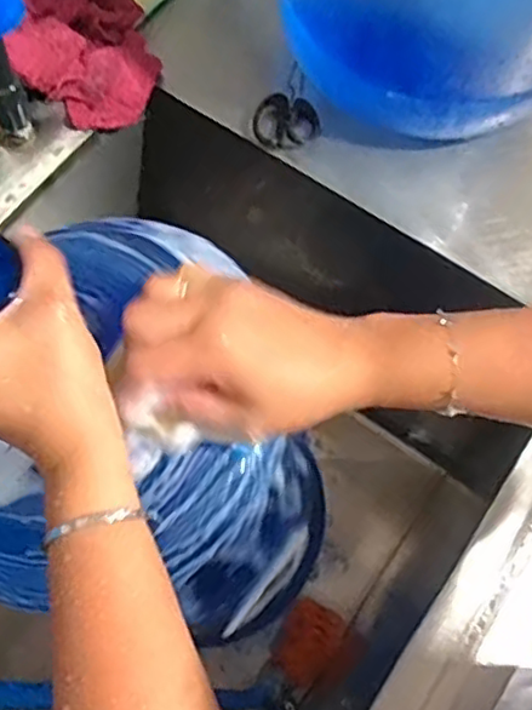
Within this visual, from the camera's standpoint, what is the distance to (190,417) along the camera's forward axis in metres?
0.364

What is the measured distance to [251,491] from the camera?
408mm

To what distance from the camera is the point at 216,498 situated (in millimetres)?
394

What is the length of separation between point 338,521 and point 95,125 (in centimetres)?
49.9

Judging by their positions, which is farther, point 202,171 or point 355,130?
point 202,171

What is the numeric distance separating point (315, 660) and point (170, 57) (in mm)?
648

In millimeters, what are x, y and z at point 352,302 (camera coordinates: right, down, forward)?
(121, -74, 1041)

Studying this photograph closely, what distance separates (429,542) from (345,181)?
0.456 m

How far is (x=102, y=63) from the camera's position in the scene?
0.607 meters

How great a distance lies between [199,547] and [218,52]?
569mm

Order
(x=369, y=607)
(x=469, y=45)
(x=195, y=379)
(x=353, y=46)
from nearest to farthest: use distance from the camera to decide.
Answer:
(x=195, y=379) → (x=469, y=45) → (x=353, y=46) → (x=369, y=607)

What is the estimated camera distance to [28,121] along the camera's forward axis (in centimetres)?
60.1

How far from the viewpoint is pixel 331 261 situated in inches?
40.39

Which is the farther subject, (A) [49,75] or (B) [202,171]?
(B) [202,171]

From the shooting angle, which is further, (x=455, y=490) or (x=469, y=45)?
(x=455, y=490)

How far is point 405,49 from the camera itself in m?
0.575

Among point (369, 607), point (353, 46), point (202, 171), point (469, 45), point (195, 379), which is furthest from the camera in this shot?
point (202, 171)

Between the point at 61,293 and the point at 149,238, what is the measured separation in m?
0.148

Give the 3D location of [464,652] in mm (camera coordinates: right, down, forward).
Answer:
(125, 188, 460)

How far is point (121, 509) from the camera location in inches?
12.65

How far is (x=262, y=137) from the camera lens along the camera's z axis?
615mm

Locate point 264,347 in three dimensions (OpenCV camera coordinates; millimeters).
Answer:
(-1, -4, 356)

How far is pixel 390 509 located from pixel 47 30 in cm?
61.6
